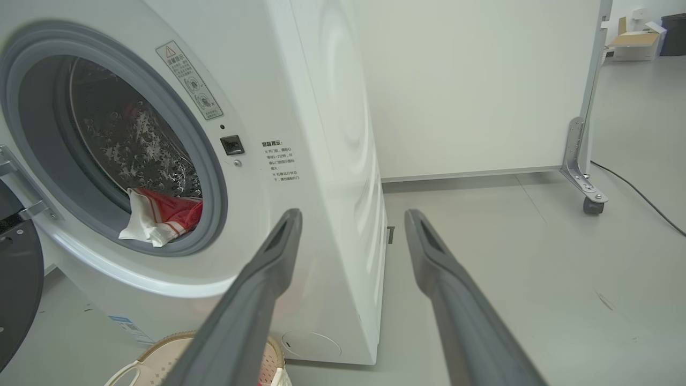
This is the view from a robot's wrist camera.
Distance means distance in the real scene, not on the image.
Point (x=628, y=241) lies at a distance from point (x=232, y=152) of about 31.9 inches.
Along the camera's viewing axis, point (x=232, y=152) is 10.7 inches out.
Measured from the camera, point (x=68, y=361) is 23.1 inches away.
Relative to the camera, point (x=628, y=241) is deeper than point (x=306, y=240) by 9.9 inches.
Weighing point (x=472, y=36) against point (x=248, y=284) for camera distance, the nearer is point (x=248, y=284).
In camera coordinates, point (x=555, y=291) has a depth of 19.6 inches.
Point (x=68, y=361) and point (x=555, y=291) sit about 43.0 inches from each other.
